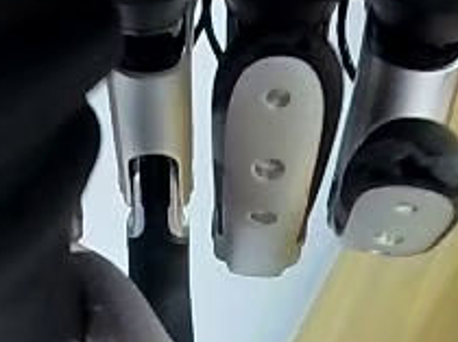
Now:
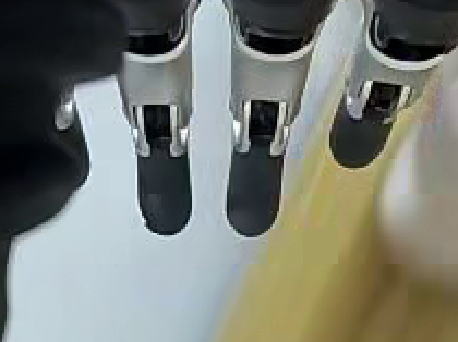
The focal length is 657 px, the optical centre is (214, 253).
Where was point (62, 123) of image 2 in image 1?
on the gripper
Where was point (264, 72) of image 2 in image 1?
moved
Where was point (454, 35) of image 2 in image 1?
on the gripper
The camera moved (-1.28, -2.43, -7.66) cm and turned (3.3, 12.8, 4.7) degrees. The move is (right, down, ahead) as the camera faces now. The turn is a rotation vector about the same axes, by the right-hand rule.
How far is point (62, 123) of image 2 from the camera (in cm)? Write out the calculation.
In image 1: it moves with the camera, so can't triangulate
Depth by eye ≈ 5.9 cm
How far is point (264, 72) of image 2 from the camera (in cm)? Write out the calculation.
In image 1: it moved, so can't triangulate
Depth by eye ≈ 12.2 cm
